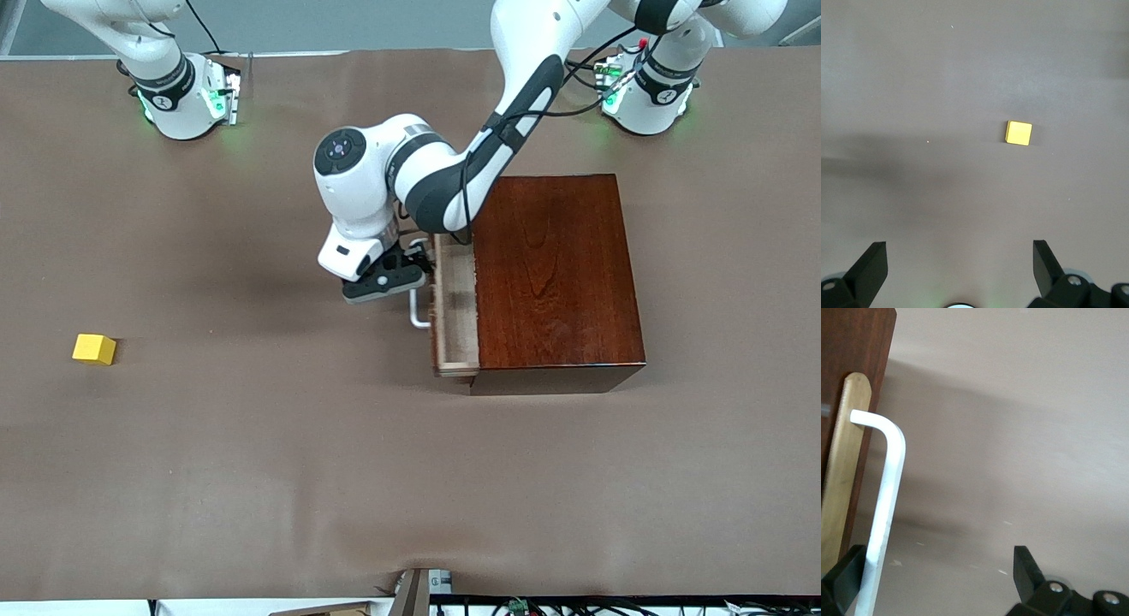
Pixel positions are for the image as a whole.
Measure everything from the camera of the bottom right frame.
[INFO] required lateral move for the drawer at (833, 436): left
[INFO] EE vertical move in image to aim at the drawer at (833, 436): up
